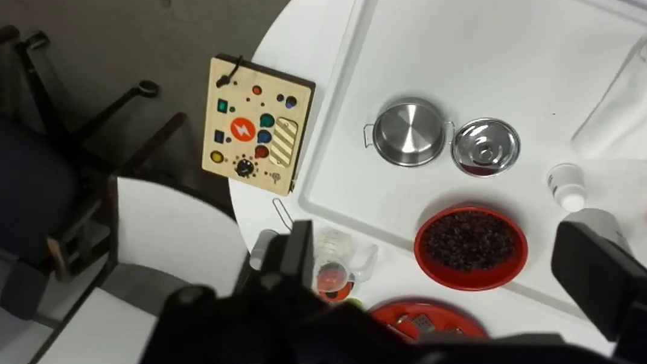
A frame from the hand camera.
the lid at (485, 147) camera depth (feet): 2.0
the surface at (388, 302) camera distance (feet): 2.7
farther of the surface at (200, 232) and the surface at (101, 100): surface at (101, 100)
